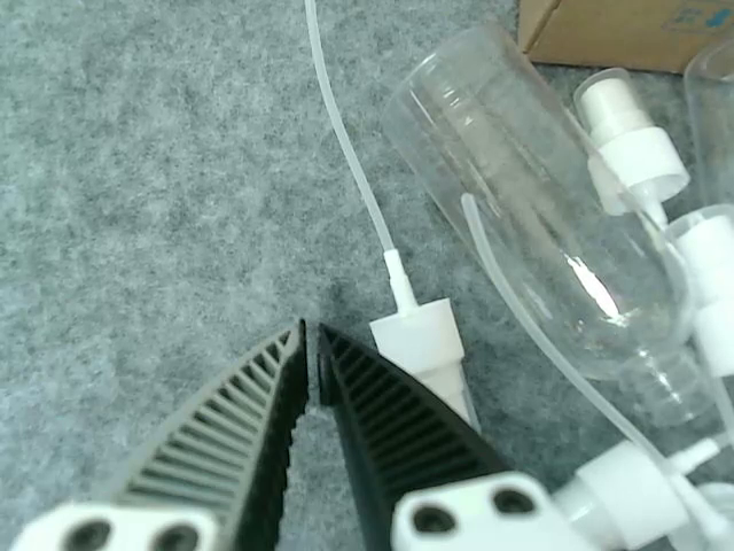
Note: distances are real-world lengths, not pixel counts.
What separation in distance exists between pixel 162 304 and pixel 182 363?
18 millimetres

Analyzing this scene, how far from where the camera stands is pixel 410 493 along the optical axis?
81mm

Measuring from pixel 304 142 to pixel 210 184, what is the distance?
3.0 centimetres

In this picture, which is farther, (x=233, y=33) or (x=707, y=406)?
(x=233, y=33)

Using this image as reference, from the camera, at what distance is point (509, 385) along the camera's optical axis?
0.14 m

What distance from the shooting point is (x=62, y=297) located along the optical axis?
145 millimetres

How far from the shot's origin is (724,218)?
127 mm

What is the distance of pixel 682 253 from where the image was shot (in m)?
0.13

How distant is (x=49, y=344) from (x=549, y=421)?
13.8 cm

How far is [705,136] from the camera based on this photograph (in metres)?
0.15

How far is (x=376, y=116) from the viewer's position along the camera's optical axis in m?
0.16

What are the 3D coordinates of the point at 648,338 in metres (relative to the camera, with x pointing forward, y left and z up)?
(0.127, -0.070, -0.014)

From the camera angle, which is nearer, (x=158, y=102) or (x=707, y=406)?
(x=707, y=406)

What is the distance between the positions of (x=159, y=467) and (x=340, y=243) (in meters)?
0.08

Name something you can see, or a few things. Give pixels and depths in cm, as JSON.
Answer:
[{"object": "large bottle", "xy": [539, 218], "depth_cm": 13.5}]

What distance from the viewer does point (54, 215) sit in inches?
5.89

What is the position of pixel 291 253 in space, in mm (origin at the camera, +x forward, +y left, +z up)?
(148, 21, 7)
